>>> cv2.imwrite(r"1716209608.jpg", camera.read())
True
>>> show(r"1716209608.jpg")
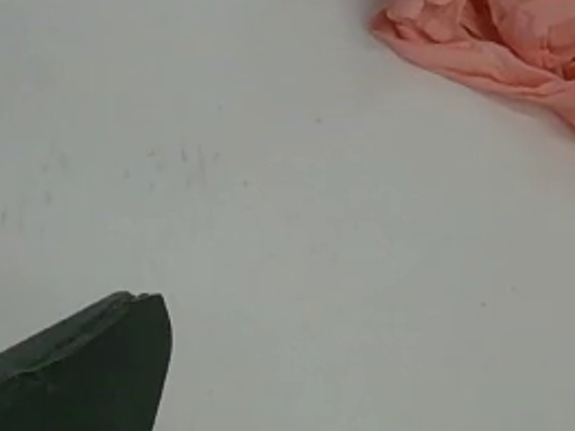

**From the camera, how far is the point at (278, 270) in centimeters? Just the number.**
52.5

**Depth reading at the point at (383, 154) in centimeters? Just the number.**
59.5

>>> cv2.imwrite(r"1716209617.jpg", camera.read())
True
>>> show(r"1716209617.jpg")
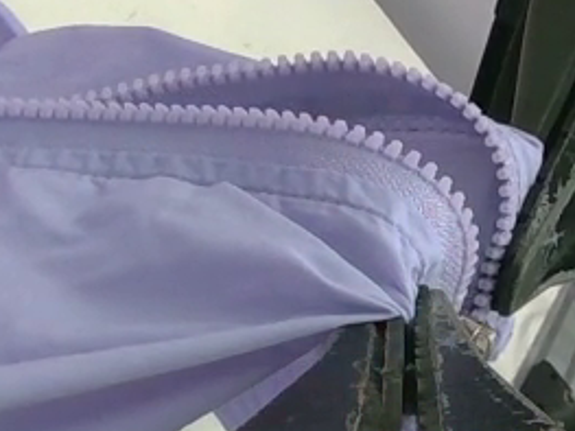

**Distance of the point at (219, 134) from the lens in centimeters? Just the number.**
15.1

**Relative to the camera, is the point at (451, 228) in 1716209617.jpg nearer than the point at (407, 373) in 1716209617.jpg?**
no

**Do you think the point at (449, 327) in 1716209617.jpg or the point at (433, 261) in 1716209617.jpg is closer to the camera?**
point at (449, 327) in 1716209617.jpg

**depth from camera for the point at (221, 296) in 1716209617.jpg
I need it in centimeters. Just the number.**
14.2

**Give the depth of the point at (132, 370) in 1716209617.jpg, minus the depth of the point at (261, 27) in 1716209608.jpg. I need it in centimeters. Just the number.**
-49.1

